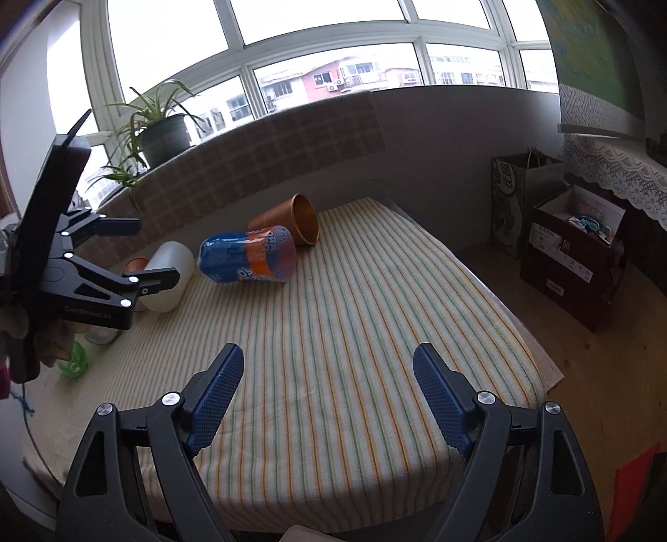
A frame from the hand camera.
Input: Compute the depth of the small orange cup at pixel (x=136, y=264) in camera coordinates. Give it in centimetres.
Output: I'd say 35.2 centimetres.
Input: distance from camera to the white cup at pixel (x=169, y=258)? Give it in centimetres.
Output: I'd estimate 31.6 centimetres.
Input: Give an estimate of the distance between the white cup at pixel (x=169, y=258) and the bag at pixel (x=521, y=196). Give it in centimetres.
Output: 68.6 centimetres
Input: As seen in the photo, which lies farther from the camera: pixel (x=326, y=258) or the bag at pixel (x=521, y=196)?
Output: the bag at pixel (x=521, y=196)
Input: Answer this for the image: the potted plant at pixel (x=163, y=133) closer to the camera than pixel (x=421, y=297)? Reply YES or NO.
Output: NO
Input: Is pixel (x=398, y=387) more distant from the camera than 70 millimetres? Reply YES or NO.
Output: YES
